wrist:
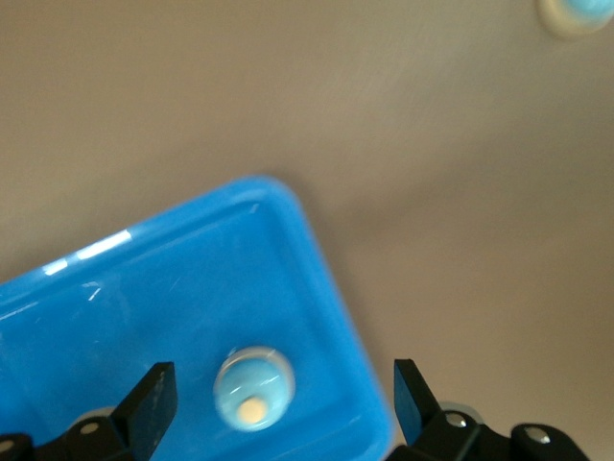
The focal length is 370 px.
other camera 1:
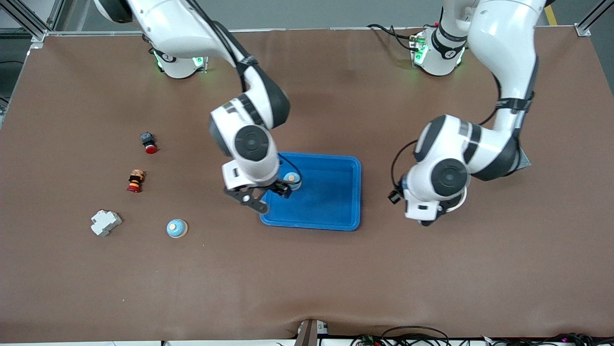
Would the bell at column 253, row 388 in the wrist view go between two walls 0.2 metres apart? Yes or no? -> yes
